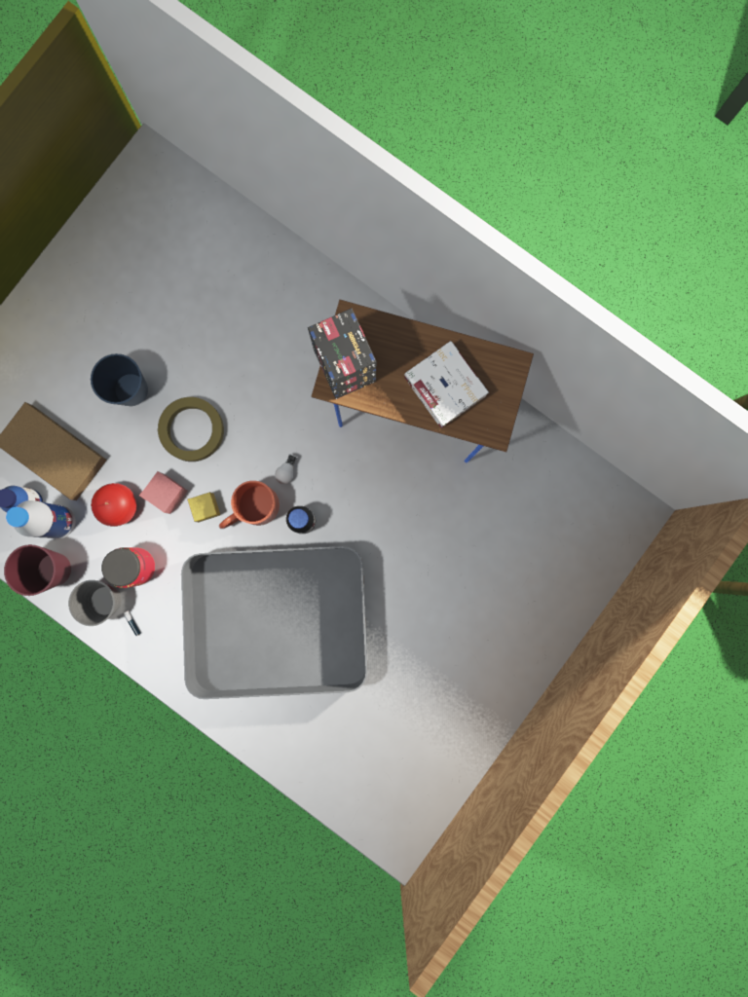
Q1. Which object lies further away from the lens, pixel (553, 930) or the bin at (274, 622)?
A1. pixel (553, 930)

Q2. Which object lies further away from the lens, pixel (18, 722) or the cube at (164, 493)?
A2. pixel (18, 722)

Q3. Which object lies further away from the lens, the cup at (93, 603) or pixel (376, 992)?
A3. pixel (376, 992)

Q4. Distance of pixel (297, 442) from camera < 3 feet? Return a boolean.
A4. false

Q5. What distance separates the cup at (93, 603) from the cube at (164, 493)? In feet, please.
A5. approximately 0.7 feet

